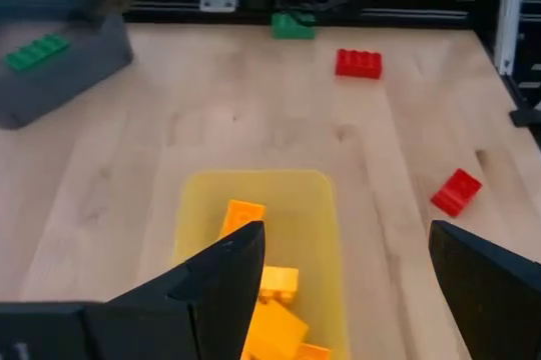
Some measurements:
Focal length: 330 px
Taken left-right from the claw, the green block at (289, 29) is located 0.05 m left.
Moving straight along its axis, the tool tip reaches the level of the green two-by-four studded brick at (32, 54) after 0.27 m.
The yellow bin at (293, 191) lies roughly 0.20 m from the fingertips.
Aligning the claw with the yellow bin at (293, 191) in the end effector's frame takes 0.03 m left and 0.06 m down.
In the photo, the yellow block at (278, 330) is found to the left of the gripper.
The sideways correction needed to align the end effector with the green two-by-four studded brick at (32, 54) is 0.31 m left.
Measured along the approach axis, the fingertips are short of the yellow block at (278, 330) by 0.09 m.
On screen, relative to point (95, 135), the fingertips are lower.
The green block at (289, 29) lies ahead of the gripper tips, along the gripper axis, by 0.42 m.
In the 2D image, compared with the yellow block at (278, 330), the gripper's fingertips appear higher.
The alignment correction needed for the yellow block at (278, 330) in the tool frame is 0.04 m left and 0.13 m down.
